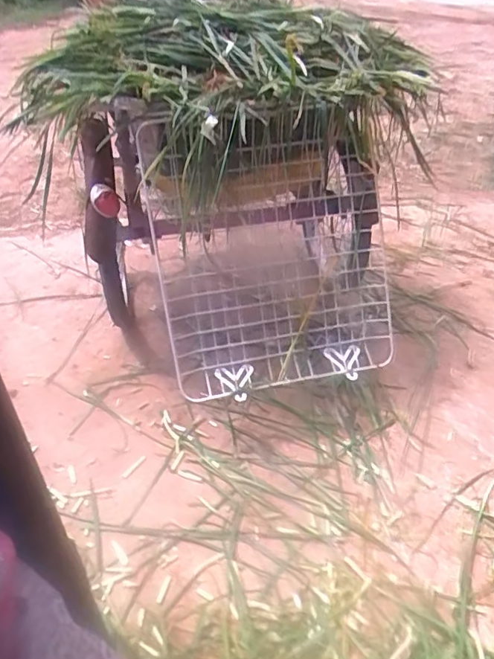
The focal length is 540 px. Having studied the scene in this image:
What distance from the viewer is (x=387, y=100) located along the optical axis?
105.0 centimetres

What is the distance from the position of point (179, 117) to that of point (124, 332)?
59.6 centimetres

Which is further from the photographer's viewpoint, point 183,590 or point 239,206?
point 239,206

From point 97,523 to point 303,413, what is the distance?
46.6 centimetres

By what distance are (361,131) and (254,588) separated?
0.843 meters

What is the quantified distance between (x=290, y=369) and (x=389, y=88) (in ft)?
1.859

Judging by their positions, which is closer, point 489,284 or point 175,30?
point 175,30

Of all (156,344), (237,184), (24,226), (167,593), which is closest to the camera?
(167,593)

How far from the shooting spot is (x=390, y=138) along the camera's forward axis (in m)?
1.191

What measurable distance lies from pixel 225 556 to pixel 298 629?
0.172m

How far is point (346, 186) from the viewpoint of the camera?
3.710ft

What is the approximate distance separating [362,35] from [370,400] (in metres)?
0.739

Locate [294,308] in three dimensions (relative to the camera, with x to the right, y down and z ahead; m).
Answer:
(0.093, -0.041, 1.052)

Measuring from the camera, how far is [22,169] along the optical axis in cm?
229.3

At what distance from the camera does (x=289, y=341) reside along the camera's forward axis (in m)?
1.095

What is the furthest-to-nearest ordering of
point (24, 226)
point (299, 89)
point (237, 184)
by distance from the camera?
point (24, 226)
point (237, 184)
point (299, 89)

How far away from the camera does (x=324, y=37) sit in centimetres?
101.2

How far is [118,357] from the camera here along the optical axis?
1332mm

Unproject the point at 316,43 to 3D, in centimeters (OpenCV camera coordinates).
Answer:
(12.7, -52.2, 98.2)

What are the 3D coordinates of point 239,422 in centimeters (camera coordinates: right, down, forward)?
(-1.5, 19.4, 112.9)

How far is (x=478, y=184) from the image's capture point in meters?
2.168

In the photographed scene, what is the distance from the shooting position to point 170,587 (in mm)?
861
